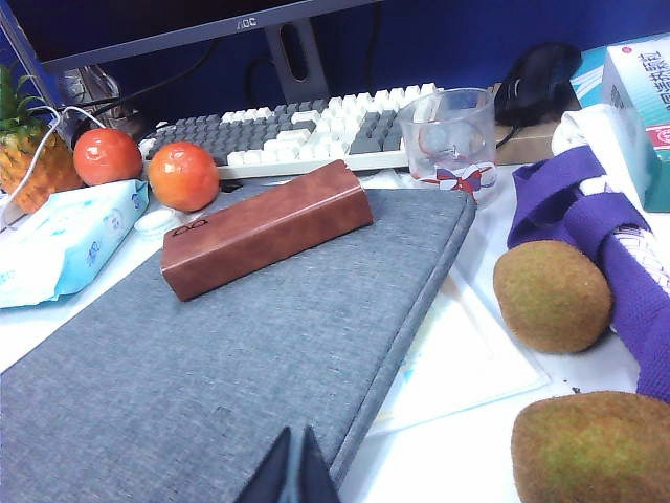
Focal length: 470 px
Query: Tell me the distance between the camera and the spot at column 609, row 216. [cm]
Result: 27.0 centimetres
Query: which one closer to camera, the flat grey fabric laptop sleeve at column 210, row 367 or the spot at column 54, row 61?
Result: the flat grey fabric laptop sleeve at column 210, row 367
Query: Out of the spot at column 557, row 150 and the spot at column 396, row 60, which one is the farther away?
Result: the spot at column 396, row 60
